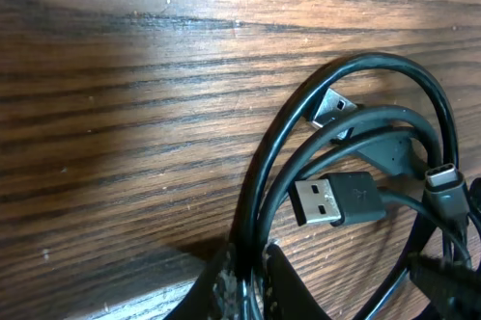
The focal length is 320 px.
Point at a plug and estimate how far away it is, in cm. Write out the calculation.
Pixel: (337, 200)
Edge pixels: (333, 174), (340, 225)
Apparent span = √((340 − 333)² + (225 − 174)²) = 51 px
Real span ≈ 1.5 cm
Distance from the camera = focal length × real span ÷ apparent span = 320 × 1.5 ÷ 51 = 9.4 cm
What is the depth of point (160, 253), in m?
0.086
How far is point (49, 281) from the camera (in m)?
0.074
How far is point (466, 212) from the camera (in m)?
0.120
